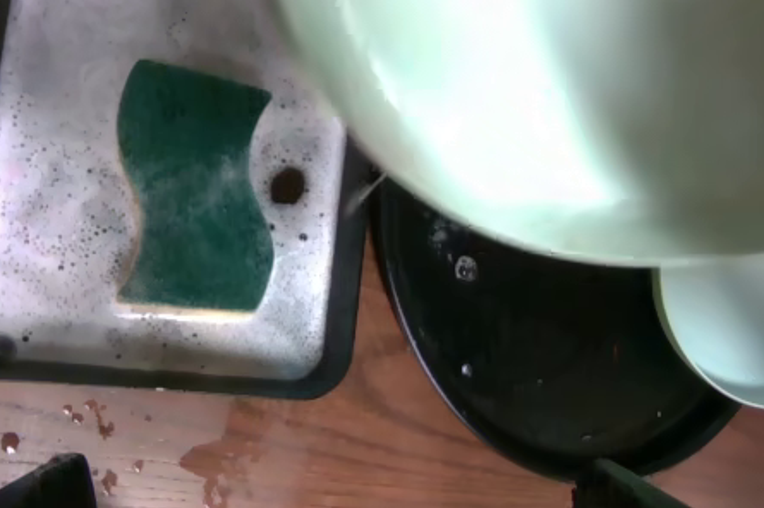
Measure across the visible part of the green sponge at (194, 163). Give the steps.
Physical span ≈ 11.8 cm
Opposite edges: (193, 71), (198, 308)
Span in the image = √((198 − 193)² + (308 − 71)²) = 237 px
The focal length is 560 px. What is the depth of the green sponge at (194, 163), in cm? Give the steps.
Depth = focal length × physical span / span in the image = 560 × 11.8 / 237 = 27.9 cm
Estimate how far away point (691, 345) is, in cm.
40.8
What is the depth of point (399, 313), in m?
0.325
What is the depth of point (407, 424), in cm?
34.2
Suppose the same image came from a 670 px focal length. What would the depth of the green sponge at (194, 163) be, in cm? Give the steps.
Depth = focal length × physical span / span in the image = 670 × 11.8 / 237 = 33.4 cm
